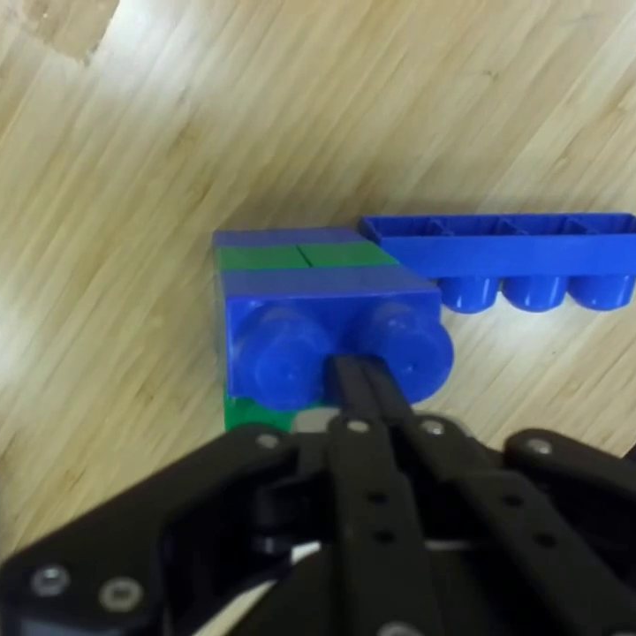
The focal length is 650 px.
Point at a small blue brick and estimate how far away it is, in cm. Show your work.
Pixel: (297, 235)
Edge pixels: (213, 239), (358, 234)
Apparent size = √((358 - 213)² + (239 - 234)²) = 145 px
Real size ≈ 6.1 cm
Depth = focal length × real size / apparent size = 650 × 6.1 / 145 = 27.3 cm
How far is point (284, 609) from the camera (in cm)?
8.4
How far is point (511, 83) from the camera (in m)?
0.282
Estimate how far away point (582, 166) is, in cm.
29.6
